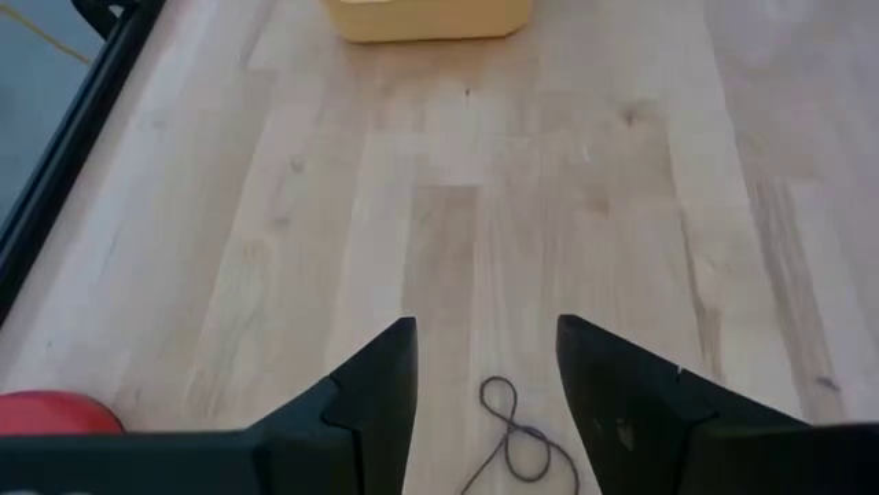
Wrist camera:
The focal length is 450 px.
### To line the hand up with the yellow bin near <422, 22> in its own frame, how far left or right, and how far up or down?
Left: 0.029 meters; up: 0.110 meters

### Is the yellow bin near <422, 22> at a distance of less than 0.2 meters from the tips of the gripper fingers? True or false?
False

